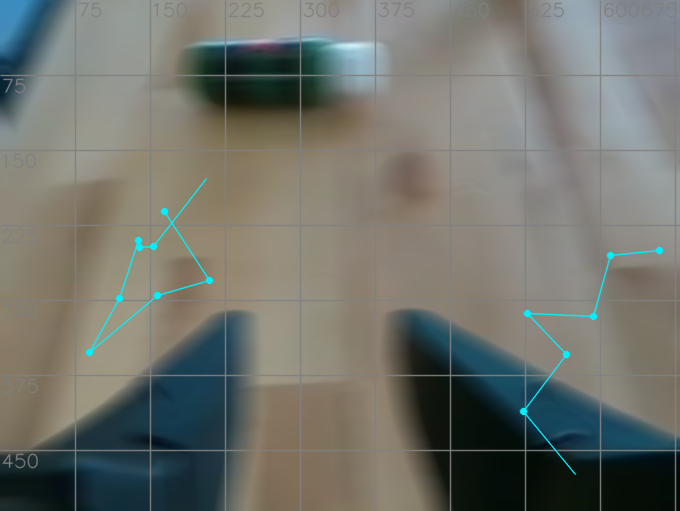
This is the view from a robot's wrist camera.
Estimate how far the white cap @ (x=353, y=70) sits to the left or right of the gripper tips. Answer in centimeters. right 2.7 cm
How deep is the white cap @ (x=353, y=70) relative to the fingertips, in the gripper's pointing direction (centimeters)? 19.4 cm
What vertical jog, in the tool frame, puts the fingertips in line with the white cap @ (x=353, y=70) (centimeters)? up 3.6 cm
